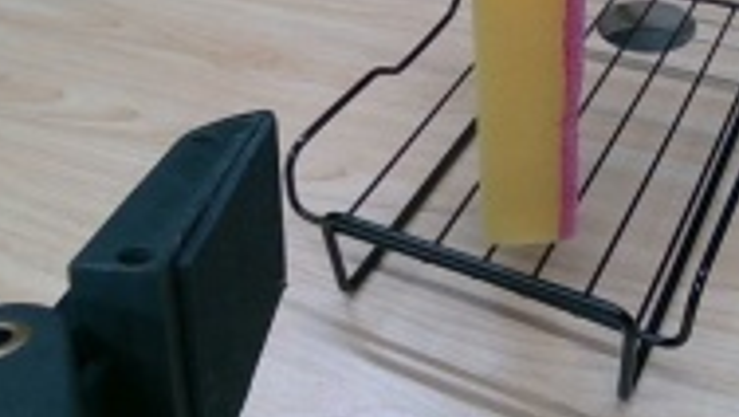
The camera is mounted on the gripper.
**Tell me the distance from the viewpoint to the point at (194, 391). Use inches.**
3.0 inches.

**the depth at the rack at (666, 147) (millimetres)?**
354 millimetres.

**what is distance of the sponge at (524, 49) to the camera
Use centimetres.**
22.5 centimetres.

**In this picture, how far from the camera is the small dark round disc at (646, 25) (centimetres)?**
41.6 centimetres.

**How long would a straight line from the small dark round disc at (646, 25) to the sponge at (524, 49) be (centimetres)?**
22.1 centimetres.

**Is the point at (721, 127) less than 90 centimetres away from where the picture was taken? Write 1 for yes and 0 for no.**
1

